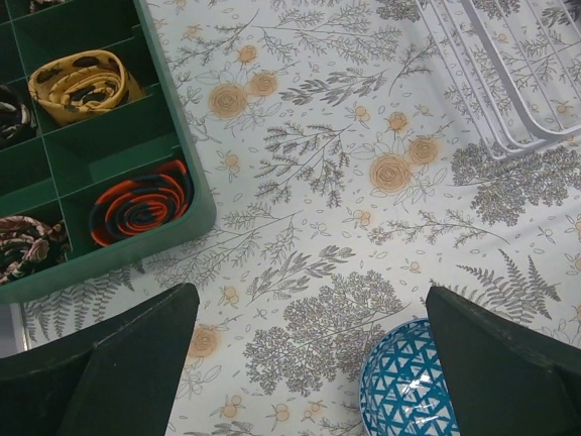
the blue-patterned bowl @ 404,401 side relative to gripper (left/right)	right
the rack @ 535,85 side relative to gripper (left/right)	right
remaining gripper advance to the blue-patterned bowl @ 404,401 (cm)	3
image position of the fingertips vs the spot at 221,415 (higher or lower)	higher
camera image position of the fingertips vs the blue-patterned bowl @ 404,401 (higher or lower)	higher
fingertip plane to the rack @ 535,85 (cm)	30
